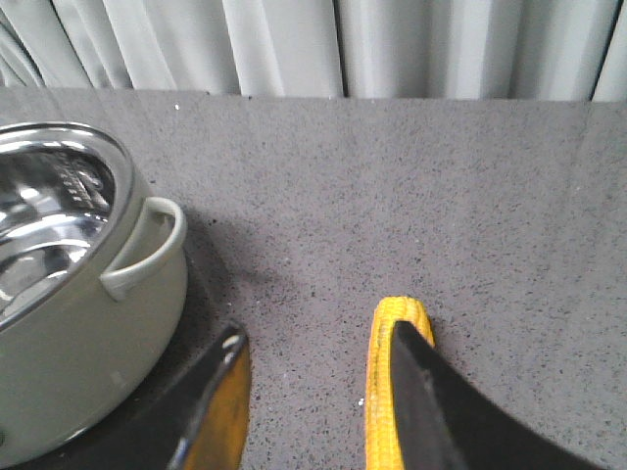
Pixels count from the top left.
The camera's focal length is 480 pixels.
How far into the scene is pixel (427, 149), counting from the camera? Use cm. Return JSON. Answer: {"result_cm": 54}
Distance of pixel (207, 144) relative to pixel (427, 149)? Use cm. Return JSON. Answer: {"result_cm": 27}
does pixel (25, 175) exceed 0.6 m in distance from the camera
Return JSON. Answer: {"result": false}
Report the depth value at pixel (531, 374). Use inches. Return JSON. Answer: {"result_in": 13}
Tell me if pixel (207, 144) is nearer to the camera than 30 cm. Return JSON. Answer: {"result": false}
